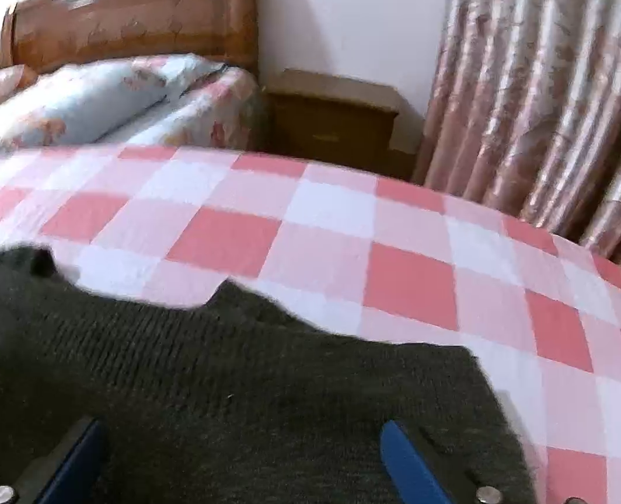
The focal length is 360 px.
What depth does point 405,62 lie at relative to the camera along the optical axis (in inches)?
50.39

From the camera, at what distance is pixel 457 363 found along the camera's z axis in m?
0.147

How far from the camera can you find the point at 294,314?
16.6 cm

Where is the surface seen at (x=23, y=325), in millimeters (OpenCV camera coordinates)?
(-130, 28, 123)

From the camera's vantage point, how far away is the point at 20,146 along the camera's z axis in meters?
0.556

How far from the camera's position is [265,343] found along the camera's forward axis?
0.136 meters

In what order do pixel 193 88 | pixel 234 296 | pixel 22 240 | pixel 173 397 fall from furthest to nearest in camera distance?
pixel 193 88, pixel 22 240, pixel 234 296, pixel 173 397

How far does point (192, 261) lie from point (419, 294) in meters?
0.127

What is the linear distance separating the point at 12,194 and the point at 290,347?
0.965 ft

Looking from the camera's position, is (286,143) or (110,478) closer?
(110,478)

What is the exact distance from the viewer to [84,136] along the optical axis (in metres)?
0.715

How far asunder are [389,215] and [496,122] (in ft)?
2.018

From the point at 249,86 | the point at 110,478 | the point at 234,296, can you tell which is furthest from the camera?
the point at 249,86

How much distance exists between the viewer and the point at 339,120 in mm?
1181

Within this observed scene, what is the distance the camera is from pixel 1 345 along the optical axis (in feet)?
0.371

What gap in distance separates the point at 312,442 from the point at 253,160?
228mm

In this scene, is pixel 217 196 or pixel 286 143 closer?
pixel 217 196

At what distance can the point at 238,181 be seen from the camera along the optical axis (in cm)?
25.8

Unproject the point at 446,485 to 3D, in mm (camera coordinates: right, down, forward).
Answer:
(36, 54, 69)

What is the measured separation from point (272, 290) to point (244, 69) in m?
1.381

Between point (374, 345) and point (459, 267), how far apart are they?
9.9 centimetres

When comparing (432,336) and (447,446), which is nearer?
(447,446)

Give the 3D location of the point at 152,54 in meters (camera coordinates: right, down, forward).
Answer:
(-0.627, -0.903, 1.295)
